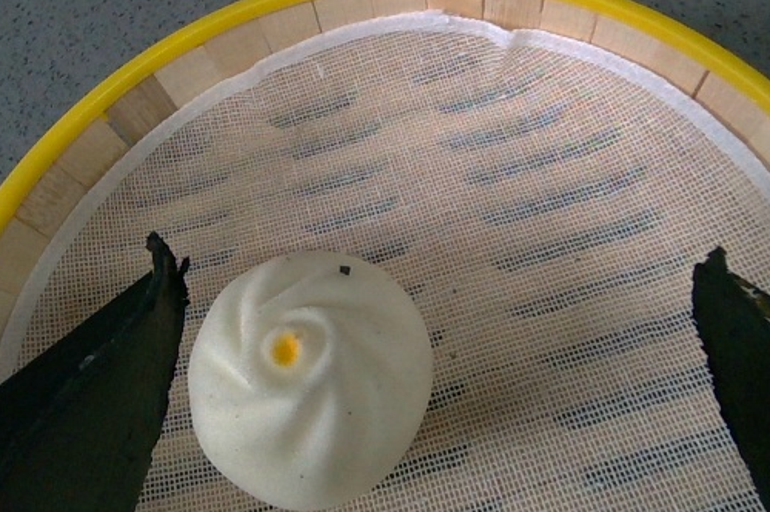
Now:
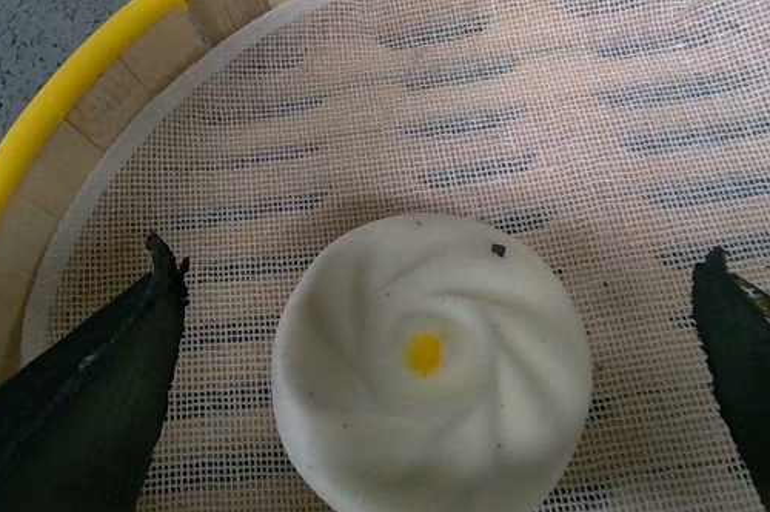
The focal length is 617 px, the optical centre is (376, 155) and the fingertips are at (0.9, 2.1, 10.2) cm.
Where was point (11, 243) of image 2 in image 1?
out of view
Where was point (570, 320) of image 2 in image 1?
[406, 315]
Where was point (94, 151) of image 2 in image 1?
[42, 239]
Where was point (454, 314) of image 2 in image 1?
[307, 319]
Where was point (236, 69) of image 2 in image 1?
[155, 160]
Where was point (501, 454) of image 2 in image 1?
[351, 419]
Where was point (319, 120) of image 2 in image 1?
[225, 192]
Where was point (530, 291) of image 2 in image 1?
[371, 297]
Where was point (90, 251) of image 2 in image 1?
[44, 321]
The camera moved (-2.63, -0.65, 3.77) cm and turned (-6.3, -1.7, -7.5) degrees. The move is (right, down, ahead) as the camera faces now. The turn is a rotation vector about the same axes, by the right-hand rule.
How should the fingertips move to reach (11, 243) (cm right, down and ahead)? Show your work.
Match in image 1: out of view, so can't triangulate
Depth by eye ≈ 11.6 cm
Right of the camera = (x − centre x) × depth / focal length = (11 − 376) × 11.6 / 617 = -6.9 cm
Down from the camera = (y − centre y) × depth / focal length = (243 − 155) × 11.6 / 617 = 1.7 cm
From the fingertips = (right, down, depth) − fingertips = (-6.9, 1.7, 11.6) − (0.9, 2.1, 10.2) = (-7.8, -0.4, 1.4) cm
Would the fingertips close on that exact spot? no
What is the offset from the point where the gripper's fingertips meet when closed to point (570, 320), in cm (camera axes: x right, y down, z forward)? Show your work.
Match in image 1: (406, 315)
Lens distortion: small
Corrected for the turn = (406, 315) rotated by (6.3, 1.7, 7.5) degrees = (407, 248)
Shift in x = 407 − 570 = -163 px
Pixels from centre = 407 − 376 = 31 px
Depth = (focal length × move right − pixels from centre × move ahead) / shift = (617 × (-2.63) − 31 × 3.77) / (-163) = (-1622.71 − 116.87) / (-163) = -1739.58 / (-163) = 10.7 cm
Right of the camera = (x − centre x) × depth / focal length = (570 − 376) × 10.7 / 617 = 3.4 cm
Down from the camera = (y − centre y) × depth / focal length = (320 − 155) × 10.7 / 617 = 2.9 cm
From the fingertips = (right, down, depth) − fingertips = (3.4, 2.9, 10.7) − (0.9, 2.1, 10.2) = (2.5, 0.8, 0.5) cm
Would the fingertips close on that exact spot? maybe
